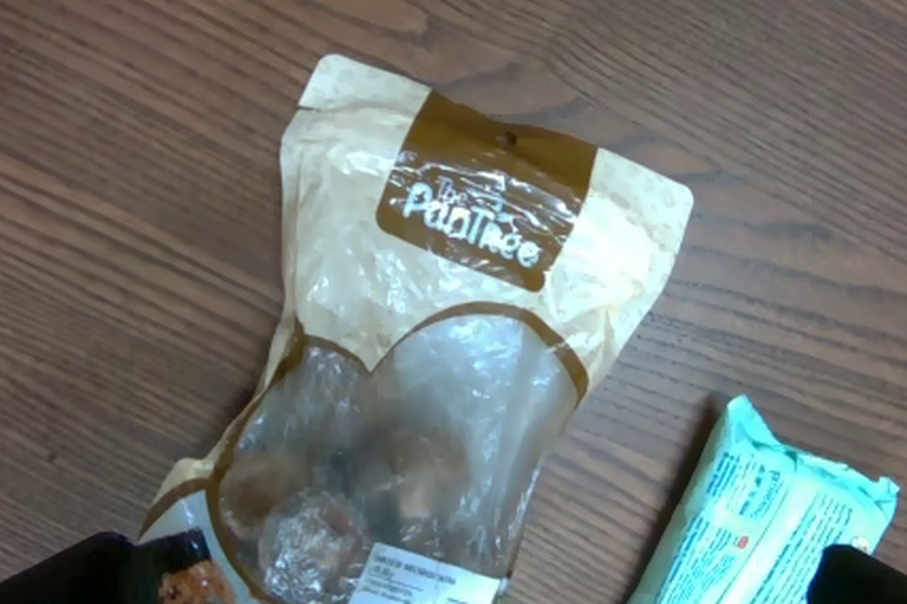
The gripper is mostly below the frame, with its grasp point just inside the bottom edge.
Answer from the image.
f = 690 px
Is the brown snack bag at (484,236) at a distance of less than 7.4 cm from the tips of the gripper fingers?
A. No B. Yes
A
